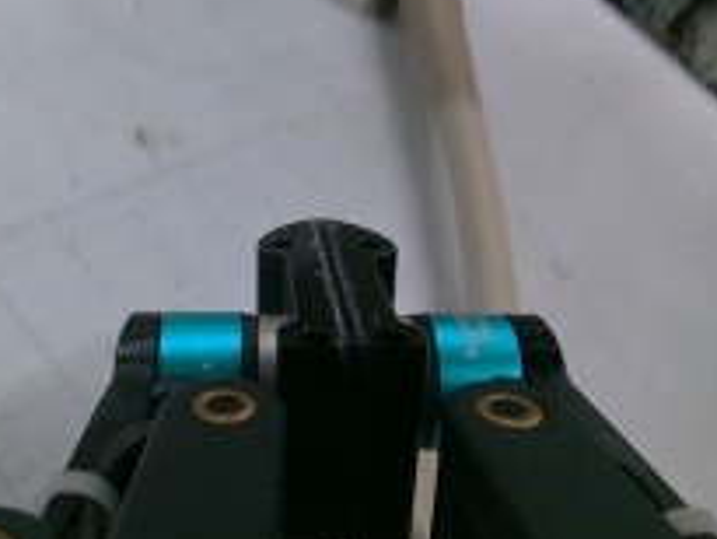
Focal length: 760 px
<question>Say the depth of the spot at pixel (463, 131). Reply in plain English.</question>
<answer>Roughly 23.7 cm.</answer>
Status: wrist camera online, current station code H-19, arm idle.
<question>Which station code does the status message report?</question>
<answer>The status message reports station code H-19.</answer>
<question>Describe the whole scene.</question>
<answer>A black gripper with two bright teal metal parts and brass-coloured rings reaches in from the bottom of the view, above a pale, slightly marked surface. A long, slightly curved beige object runs from the top of the view down behind the right side of the gripper. A dark, blurry area is visible in the top right corner.</answer>
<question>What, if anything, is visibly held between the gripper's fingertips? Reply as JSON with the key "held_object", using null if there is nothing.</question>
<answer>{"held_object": null}</answer>
<question>Guess how far the spot at (592, 92) is from the lens. Reply in plain English.</question>
<answer>It's roughly 41.6 cm from the lens.</answer>
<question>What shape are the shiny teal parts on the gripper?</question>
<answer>Short cylinders</answer>
